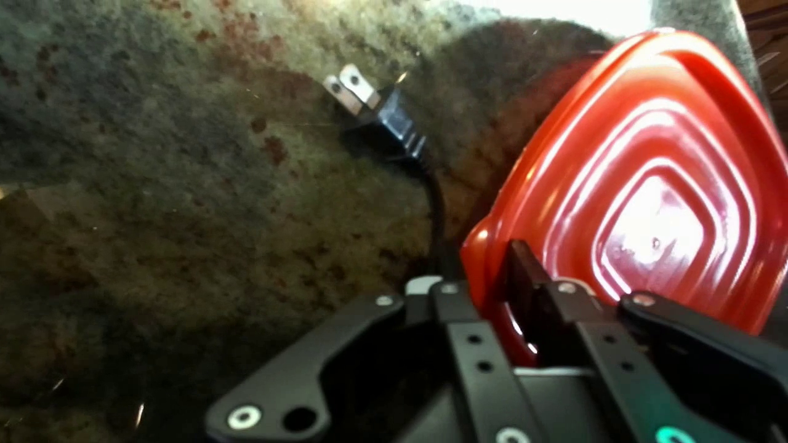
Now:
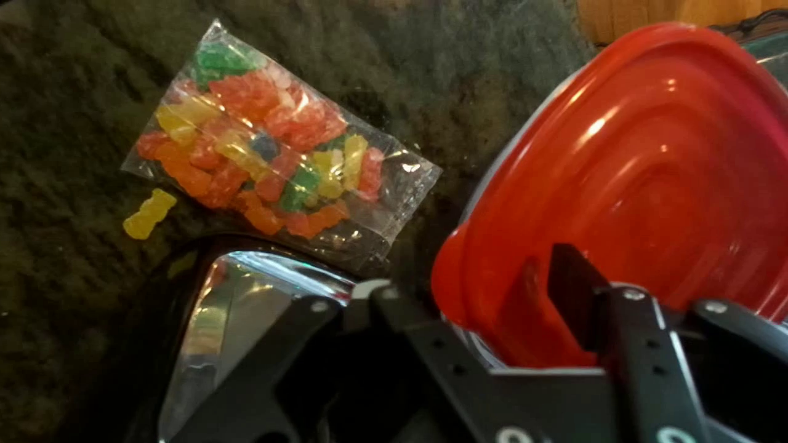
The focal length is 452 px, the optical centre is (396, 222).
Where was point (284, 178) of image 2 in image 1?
out of view
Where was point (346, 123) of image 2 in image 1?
out of view
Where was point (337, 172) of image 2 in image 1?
out of view
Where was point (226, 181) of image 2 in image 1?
out of view
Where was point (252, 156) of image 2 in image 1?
out of view
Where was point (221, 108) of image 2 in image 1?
out of view
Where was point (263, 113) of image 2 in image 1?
out of view
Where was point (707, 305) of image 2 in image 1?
on the gripper
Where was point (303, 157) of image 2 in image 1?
out of view
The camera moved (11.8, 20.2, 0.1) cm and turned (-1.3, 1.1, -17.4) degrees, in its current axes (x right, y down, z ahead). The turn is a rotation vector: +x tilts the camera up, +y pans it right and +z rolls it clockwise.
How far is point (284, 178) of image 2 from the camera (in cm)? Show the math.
In image 1: out of view, so can't triangulate
Depth by eye ≈ 23.0 cm
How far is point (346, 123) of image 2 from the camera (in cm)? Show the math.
In image 1: out of view, so can't triangulate
Depth by eye ≈ 23.7 cm
